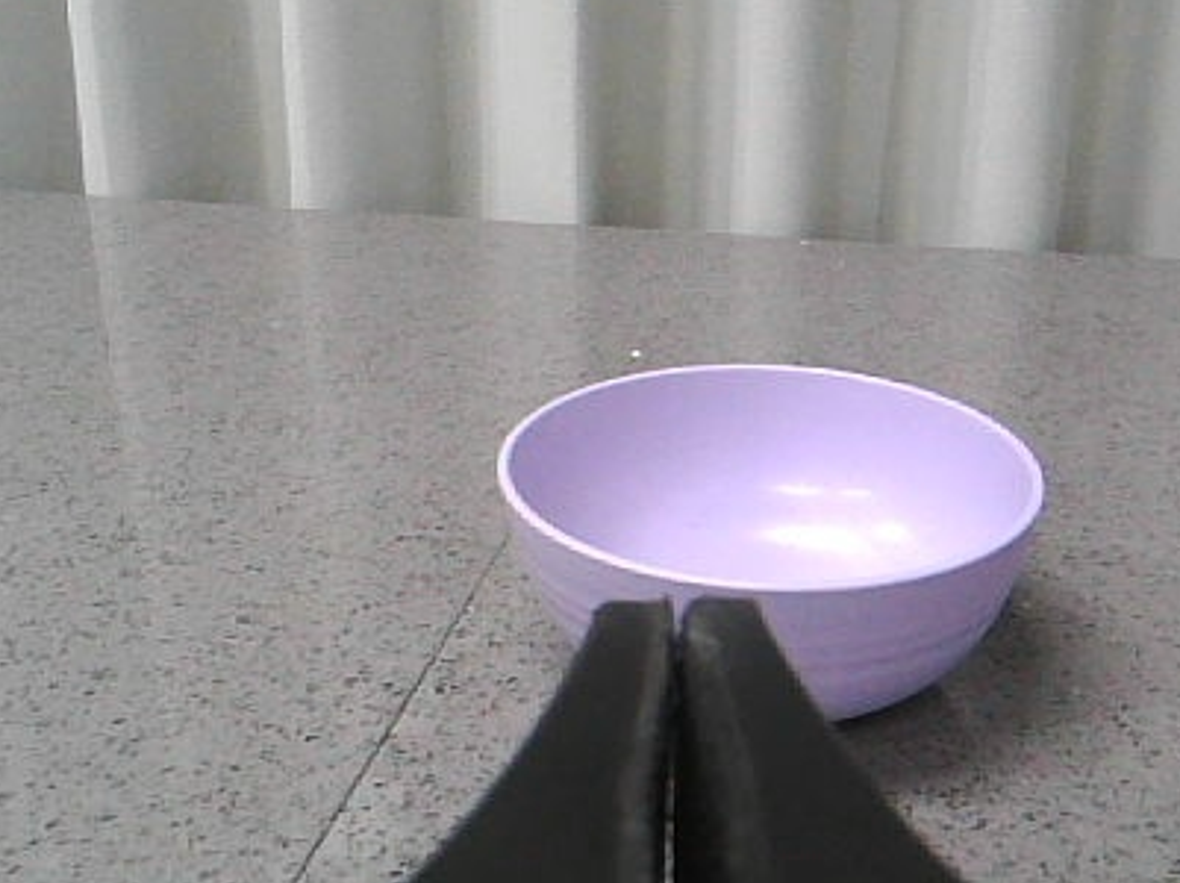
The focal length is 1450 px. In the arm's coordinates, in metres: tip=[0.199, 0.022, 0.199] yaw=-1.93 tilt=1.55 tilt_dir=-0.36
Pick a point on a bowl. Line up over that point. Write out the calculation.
Bowl: pixel (772, 522)
Where the gripper would land: below the picture
Offset right in the picture ≈ 0.030 m
Offset up in the picture ≈ 0.261 m
Picture right, in the arm's axes = (cos(yaw), sin(yaw)) = (cos(-1.93), sin(-1.93)) = (-0.352, -0.936)
Picture up, in the arm's axes = (-sin(yaw), cos(yaw)) = (0.936, -0.352)
Move = offset right · picture right + offset up · picture up = 0.030 · (-0.352, -0.936) + 0.261 · (0.936, -0.352) = (0.234, -0.120) m
New position = tip + move = (0.199, 0.022) + (0.234, -0.120) = (0.433, -0.098) m
Distance to move = √(0.234² + (-0.120)²) = 0.263 m
Lined up to begin with (within 0.02 m)? 0.263 ≥ 0.02, so no
